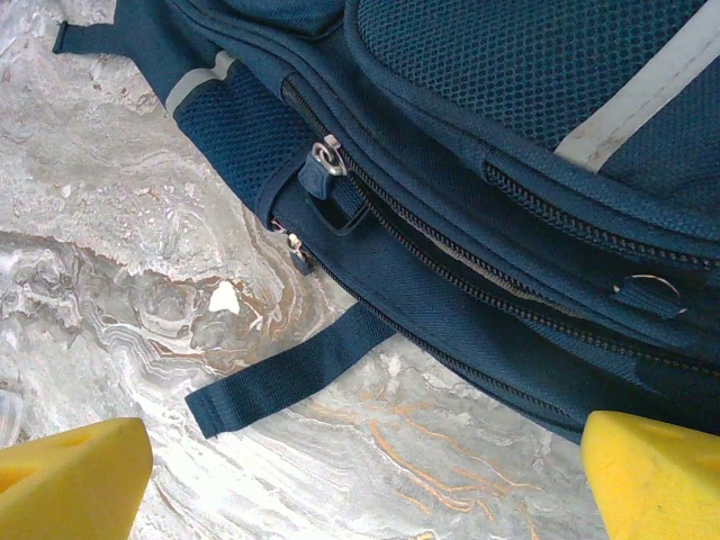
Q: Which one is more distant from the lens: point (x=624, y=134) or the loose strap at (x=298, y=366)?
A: the loose strap at (x=298, y=366)
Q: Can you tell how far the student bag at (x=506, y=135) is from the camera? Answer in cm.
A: 9.4 centimeters
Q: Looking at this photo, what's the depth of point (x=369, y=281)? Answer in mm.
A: 155 millimeters
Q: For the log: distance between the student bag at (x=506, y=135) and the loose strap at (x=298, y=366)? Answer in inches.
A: 5.7 inches
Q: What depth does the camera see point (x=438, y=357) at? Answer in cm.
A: 14.4 centimeters
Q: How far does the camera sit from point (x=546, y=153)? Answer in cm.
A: 8.7 centimeters
